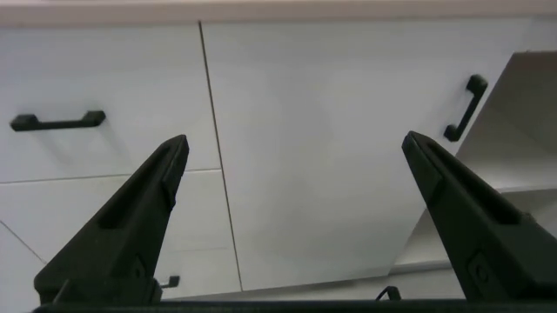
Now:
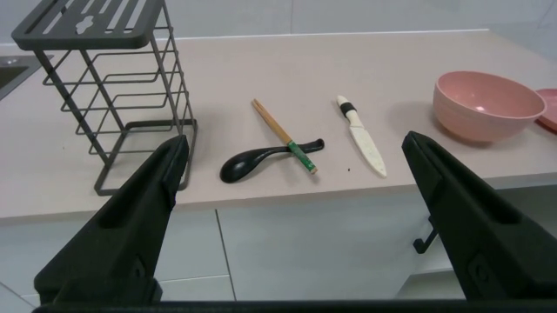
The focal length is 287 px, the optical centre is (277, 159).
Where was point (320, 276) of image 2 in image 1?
[329, 180]
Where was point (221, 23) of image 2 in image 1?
out of view
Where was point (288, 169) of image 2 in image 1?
out of view
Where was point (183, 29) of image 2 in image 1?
out of view
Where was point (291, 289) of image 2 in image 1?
[295, 200]
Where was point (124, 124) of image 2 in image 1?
out of view
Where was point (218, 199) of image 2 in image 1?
[204, 0]
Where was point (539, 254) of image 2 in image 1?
on the gripper
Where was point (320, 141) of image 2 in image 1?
out of view
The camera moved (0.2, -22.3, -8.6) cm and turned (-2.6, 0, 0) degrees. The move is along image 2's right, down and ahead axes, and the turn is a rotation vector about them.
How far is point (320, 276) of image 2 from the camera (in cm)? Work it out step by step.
In image 1: (329, 180)
Lens distortion: small
Corrected for the turn = (329, 180) rotated by (2.6, 0, 0) degrees = (329, 167)
Parallax in y = 167 - 276 = -109 px
Pixels from centre = 167 - 159 = 8 px
Depth = (focal length · move down - pixels from centre · move ahead) / parallax = (287 · (-22.3) - 8 · (-8.6)) / (-109) = (-6400.1 - (-68.8)) / (-109) = -6331.3 / (-109) = 58.1 cm
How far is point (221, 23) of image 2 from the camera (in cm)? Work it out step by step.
In image 1: out of view, so can't triangulate
Depth ≈ 77.9 cm
